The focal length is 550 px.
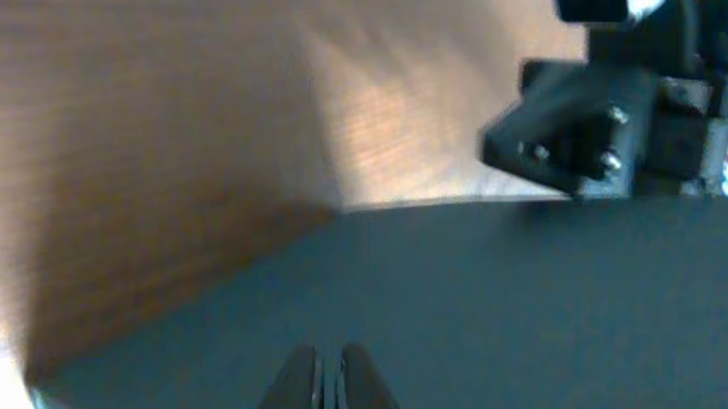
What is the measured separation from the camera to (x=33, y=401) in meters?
0.22

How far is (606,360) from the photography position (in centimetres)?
12.5

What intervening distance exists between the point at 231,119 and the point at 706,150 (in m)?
0.23

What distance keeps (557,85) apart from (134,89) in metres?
0.20

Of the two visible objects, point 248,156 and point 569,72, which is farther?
point 248,156

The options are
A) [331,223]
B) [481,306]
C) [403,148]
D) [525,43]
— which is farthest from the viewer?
[525,43]

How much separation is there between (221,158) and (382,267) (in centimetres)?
12.0

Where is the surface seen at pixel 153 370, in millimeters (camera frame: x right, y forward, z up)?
(-73, 188, -57)

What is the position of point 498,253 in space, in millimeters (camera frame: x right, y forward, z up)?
(48, 203, -17)

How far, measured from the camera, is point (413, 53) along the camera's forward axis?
0.42 m

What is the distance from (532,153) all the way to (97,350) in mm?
208

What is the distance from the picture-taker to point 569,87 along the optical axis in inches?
9.87

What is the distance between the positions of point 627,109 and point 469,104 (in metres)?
0.24

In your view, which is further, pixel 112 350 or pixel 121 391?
pixel 112 350

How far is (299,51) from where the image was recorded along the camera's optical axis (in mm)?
338

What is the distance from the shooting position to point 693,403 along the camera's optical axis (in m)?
0.11

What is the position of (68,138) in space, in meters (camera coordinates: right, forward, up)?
(-0.131, 0.234, 0.029)

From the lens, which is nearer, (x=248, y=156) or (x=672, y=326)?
(x=672, y=326)

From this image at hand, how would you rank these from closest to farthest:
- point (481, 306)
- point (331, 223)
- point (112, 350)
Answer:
point (481, 306) < point (112, 350) < point (331, 223)

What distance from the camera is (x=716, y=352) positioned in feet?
0.39

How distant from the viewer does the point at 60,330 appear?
0.23 meters

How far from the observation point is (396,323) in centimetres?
16.8
